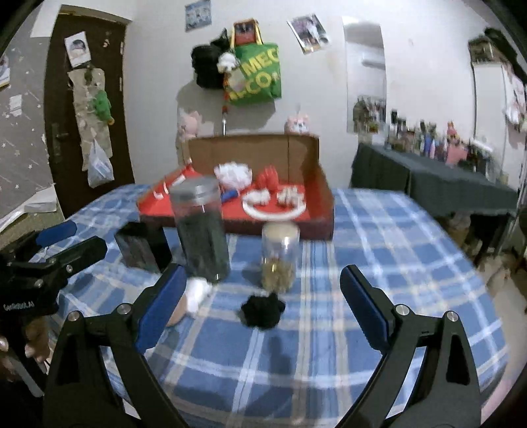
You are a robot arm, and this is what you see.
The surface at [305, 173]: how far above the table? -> 33 millimeters
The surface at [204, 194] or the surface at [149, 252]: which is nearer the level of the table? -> the surface at [149, 252]
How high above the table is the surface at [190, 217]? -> 97 millimeters
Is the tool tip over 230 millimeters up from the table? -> no
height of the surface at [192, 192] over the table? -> 123 millimeters
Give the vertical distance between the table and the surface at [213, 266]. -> 28 millimeters
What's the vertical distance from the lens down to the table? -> 193 millimeters
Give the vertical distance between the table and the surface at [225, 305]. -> 0 millimeters
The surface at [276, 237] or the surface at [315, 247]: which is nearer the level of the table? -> the surface at [315, 247]
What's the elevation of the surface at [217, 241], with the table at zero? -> 60 millimeters
